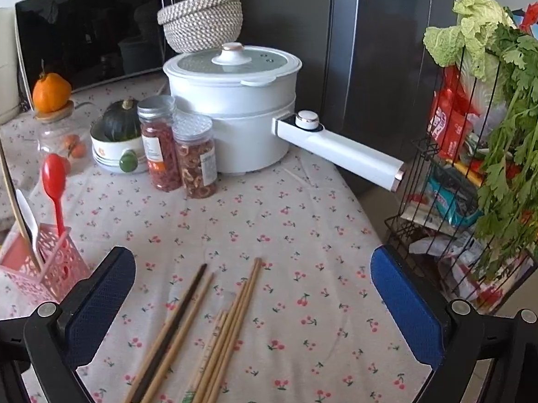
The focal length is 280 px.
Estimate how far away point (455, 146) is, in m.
0.332
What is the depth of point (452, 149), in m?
0.340
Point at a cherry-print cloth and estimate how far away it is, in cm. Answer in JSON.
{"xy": [322, 363], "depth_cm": 22.8}
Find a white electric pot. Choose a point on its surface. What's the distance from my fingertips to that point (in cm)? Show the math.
Where the fingertips would meet: at (257, 245), depth ≈ 12.9 cm
White electric pot: at (243, 87), depth ≈ 38.0 cm
Ahead = object depth − fingertip depth = 38.0 − 12.9 = 25.1 cm
Right of the fingertips ≈ -1.7 cm
Down from the fingertips ≈ -14.7 cm
Straight-line distance = √(ahead² + right² + down²) = √(25.1² + (-1.7)² + (-14.7)²) = 29.1 cm
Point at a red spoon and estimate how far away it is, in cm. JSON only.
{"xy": [54, 170], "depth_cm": 20.9}
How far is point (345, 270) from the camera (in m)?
0.326
